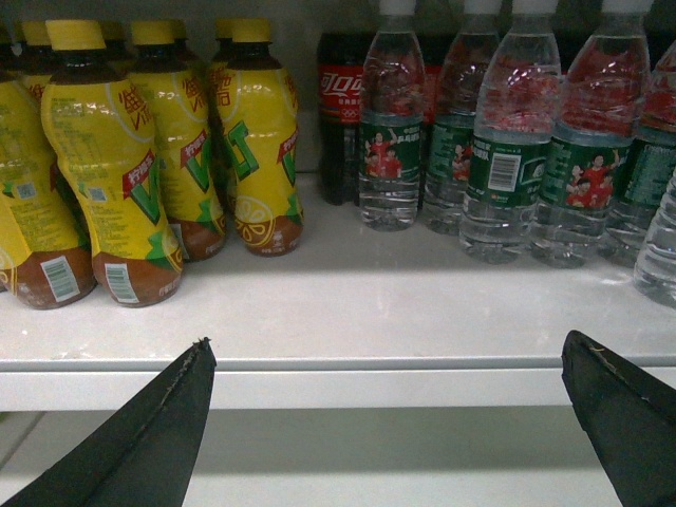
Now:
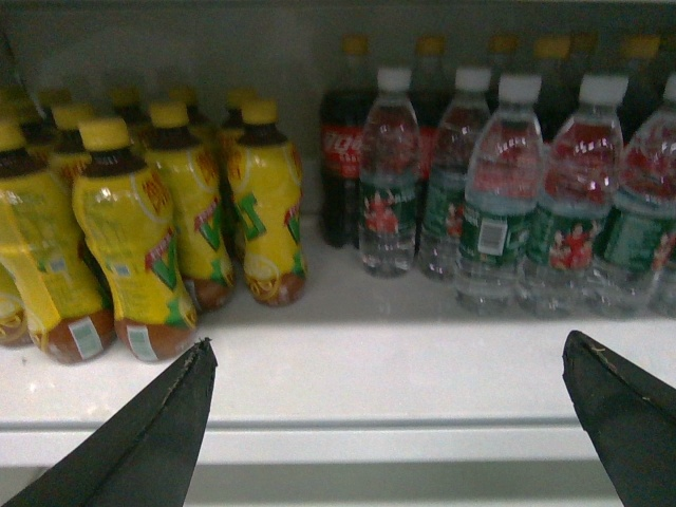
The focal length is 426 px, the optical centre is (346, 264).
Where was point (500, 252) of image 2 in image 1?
[512, 188]
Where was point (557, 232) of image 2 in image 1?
[575, 165]
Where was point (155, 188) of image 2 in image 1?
[133, 100]
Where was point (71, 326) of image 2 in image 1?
[43, 264]
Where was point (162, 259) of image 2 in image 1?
[142, 185]
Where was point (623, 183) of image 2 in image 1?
[649, 110]
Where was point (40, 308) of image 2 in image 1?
[7, 239]
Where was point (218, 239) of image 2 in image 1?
[206, 178]
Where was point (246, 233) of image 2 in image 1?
[237, 172]
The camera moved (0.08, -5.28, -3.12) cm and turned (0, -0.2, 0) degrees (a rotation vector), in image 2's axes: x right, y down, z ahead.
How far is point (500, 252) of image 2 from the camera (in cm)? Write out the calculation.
In image 1: (512, 188)
Lens distortion: small
Corrected for the turn = (512, 188) rotated by (0, 0.2, 0) degrees = (514, 188)
Shift in y = 188 − 252 = -64 px
Pixels from centre = 188 − 264 = -76 px
Depth = (focal length × move down − pixels from centre × move ahead) ÷ shift = (426 × (-5.28) − (-76) × (-3.12)) ÷ (-64) = (-2249.28 − 237.12) ÷ (-64) = -2486.4 ÷ (-64) = 38.9 cm
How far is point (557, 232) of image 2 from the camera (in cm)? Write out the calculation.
In image 1: (575, 165)
Lens distortion: small
Corrected for the turn = (575, 165) rotated by (0, 0.2, 0) degrees = (577, 165)
Shift in y = 165 − 232 = -67 px
Pixels from centre = 165 − 264 = -99 px
Depth = (focal length × move down − pixels from centre × move ahead) ÷ shift = (426 × (-5.28) − (-99) × (-3.12)) ÷ (-67) = (-2249.28 − 308.88) ÷ (-67) = -2558.16 ÷ (-67) = 38.2 cm
